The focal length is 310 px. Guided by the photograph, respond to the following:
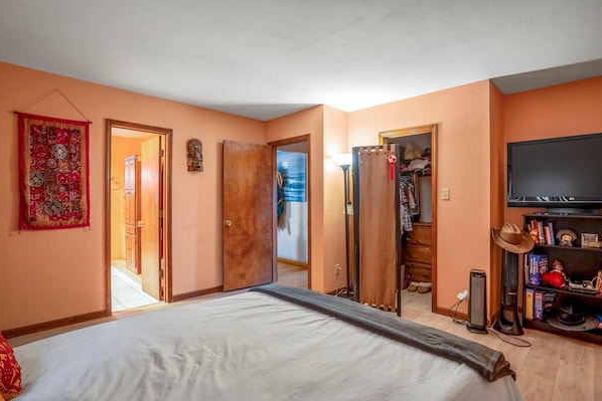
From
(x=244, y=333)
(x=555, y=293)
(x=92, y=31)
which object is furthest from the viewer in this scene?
(x=555, y=293)

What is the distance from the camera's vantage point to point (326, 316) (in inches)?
64.0

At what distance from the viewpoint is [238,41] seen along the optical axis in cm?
227

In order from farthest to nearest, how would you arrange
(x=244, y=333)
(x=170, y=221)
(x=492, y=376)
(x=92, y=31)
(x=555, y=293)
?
(x=170, y=221) → (x=555, y=293) → (x=92, y=31) → (x=244, y=333) → (x=492, y=376)

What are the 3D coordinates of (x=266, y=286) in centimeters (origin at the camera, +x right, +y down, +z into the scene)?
(-24, 60, 212)

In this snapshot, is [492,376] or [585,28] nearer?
[492,376]

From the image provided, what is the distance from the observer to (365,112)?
393 centimetres

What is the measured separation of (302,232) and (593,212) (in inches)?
156

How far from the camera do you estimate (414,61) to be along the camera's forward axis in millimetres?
2627

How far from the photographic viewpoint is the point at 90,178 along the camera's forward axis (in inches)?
119

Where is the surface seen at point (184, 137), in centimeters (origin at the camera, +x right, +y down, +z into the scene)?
(-142, -77, 375)

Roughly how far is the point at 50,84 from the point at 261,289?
2731 mm

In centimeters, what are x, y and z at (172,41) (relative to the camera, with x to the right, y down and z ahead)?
(-94, -117, 226)

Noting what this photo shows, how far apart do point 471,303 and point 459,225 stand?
760mm

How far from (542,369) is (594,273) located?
133cm

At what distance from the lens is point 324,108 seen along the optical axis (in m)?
3.77

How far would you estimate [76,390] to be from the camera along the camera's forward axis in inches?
37.8

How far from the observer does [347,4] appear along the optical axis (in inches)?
73.3

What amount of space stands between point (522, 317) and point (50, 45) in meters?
4.65

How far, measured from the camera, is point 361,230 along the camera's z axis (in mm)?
3402

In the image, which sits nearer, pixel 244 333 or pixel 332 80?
pixel 244 333

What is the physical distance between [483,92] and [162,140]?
3496mm

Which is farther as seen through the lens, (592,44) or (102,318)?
(102,318)
